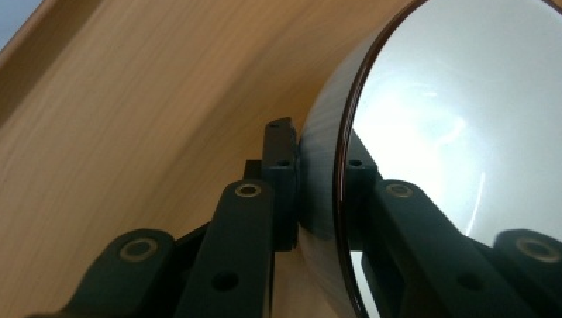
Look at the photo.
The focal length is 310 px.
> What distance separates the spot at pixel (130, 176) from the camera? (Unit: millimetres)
118 mm
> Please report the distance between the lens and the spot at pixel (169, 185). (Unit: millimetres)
122 mm
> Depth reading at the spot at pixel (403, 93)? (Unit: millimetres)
121 mm
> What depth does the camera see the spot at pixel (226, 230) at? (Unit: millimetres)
62 mm
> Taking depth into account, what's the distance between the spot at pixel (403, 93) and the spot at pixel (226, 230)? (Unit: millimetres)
94 mm
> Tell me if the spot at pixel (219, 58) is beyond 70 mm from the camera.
yep
